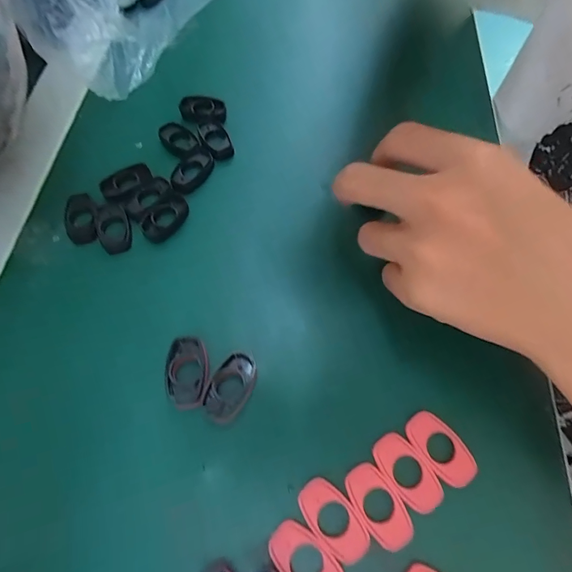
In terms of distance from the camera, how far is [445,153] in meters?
0.154

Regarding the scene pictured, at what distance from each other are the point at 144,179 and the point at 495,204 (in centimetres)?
19.0

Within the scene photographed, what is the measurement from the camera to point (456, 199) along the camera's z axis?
142 millimetres

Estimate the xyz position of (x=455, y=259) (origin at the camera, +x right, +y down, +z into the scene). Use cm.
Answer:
(6.5, -1.0, 14.4)

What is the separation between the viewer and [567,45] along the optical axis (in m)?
0.218

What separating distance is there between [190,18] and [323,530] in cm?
36.0

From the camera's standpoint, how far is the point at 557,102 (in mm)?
238

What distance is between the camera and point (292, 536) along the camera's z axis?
154 mm

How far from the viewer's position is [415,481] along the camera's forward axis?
165 mm

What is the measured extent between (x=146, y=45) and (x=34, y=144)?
119mm

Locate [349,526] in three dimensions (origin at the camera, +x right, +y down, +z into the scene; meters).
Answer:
(0.026, 0.100, 0.156)

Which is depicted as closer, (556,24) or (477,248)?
(477,248)

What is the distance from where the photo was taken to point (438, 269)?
14.7cm

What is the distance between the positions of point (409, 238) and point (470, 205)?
25mm

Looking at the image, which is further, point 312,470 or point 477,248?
point 312,470

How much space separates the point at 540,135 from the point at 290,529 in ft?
0.940

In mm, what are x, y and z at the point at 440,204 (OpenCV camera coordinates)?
(60, -32, 145)

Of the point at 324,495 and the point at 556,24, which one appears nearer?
the point at 324,495

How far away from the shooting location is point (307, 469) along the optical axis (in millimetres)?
285

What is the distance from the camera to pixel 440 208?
14.4 cm

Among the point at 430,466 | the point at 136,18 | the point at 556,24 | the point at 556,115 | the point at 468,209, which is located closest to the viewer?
the point at 468,209

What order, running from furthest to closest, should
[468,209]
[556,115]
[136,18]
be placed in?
[136,18] → [556,115] → [468,209]

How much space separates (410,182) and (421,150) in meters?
0.018
